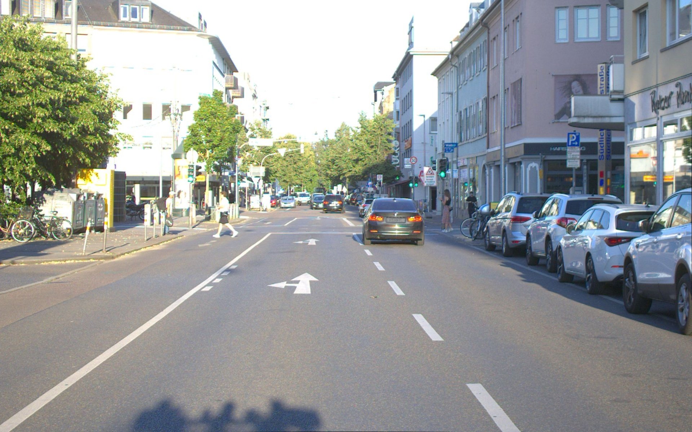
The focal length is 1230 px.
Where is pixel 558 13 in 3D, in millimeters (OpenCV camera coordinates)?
(9630, -8817, 55388)

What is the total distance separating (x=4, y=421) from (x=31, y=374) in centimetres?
226

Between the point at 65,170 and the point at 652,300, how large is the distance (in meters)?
32.7

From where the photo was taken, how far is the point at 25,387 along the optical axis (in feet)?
32.4

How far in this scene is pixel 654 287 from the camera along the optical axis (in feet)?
51.3

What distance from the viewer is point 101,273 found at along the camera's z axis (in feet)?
85.0

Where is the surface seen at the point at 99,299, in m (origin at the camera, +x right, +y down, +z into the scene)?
(-3.69, 1.31, 18.64)

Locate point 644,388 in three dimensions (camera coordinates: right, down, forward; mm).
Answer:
(2414, 1408, 9902)

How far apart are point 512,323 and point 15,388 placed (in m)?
6.85

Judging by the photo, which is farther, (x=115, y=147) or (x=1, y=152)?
(x=115, y=147)

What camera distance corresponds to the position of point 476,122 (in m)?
79.6

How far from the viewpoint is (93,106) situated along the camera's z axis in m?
44.5

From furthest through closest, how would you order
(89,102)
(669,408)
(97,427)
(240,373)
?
(89,102) > (240,373) > (669,408) > (97,427)

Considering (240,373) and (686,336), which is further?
(686,336)

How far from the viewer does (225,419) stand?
8.35 m

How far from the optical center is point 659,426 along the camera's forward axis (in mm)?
8219

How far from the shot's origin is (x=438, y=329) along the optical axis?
1395cm

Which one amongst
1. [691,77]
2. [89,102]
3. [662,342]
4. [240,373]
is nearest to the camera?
[240,373]

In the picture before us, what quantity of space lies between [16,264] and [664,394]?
2070 centimetres

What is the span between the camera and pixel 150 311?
53.8 ft

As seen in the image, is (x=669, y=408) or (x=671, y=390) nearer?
(x=669, y=408)

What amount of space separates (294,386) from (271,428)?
1.70 m

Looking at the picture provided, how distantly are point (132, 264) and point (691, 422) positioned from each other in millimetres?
21148
